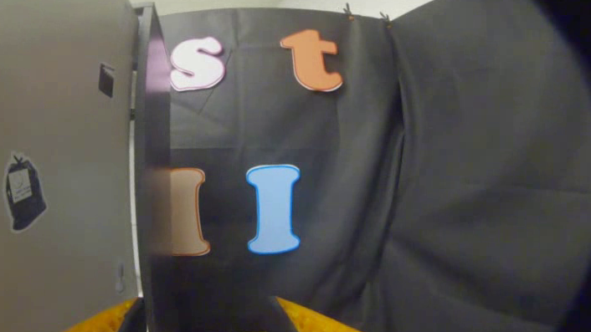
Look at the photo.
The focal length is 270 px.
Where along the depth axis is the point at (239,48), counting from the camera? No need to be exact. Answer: Somewhere near 80 centimetres.
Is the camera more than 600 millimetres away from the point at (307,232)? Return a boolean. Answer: True
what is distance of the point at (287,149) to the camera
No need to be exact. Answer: Around 81 centimetres.
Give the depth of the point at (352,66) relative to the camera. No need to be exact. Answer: Depth: 86 centimetres.
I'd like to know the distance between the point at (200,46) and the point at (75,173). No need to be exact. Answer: That's roughly 76 centimetres.
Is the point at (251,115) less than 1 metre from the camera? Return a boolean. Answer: True
